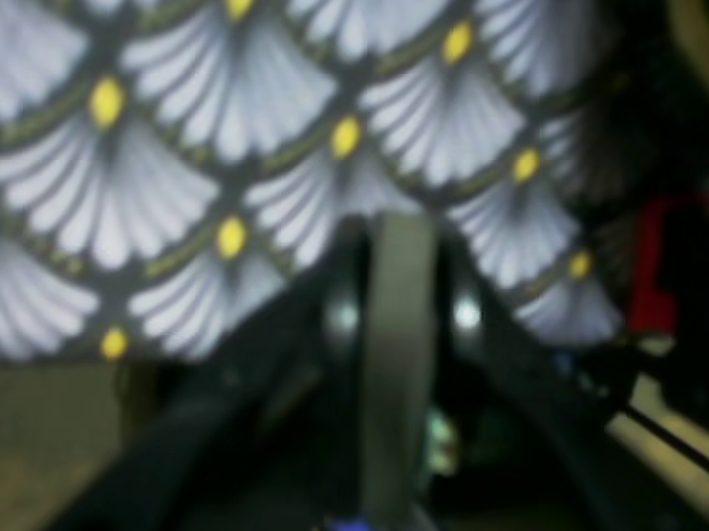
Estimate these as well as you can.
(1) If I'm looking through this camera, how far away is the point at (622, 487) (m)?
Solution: 0.069 metres
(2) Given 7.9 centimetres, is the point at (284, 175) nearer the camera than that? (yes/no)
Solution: no
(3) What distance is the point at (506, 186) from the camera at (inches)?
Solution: 5.5 inches
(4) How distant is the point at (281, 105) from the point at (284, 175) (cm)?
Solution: 1.1 centimetres
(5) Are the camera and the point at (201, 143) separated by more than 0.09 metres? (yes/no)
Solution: yes
